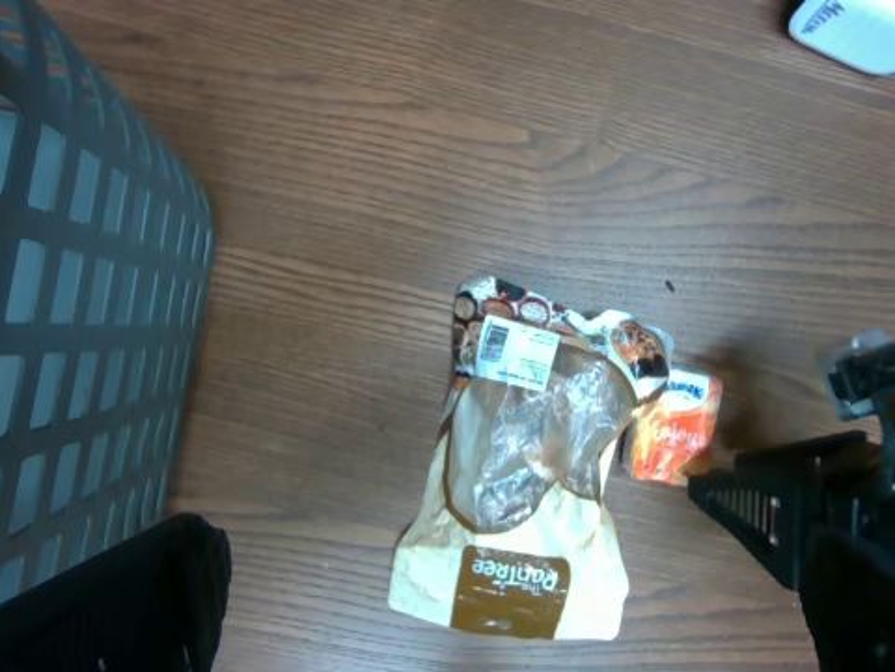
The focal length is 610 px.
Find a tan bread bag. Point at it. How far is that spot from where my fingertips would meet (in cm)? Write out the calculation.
Where the fingertips would meet: at (504, 552), depth ~ 9.5 cm
Tan bread bag: at (509, 562), depth ~ 37.4 cm
Forward = object depth - fingertip depth = 37.4 - 9.5 = 27.9 cm
Right of the fingertips ~ 0.0 cm
Down from the fingertips ~ 10.5 cm
Distance = sqrt(forward**2 + right**2 + down**2) = sqrt(27.9**2 + 0.0**2 + 10.5**2) = 29.8 cm
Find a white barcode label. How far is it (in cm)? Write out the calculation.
Location: (517, 346)
Edges: (479, 344), (550, 363)
Size in the image = sqrt((550 - 479)**2 + (363 - 344)**2) = 73 px
True size ~ 4.6 cm
Distance = focal length * true size / size in the image = 610 * 4.6 / 73 = 38.4 cm
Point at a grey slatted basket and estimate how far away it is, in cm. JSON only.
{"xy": [62, 217], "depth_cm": 20.5}
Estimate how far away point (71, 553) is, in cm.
25.3
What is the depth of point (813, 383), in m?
0.427
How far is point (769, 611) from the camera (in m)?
0.423
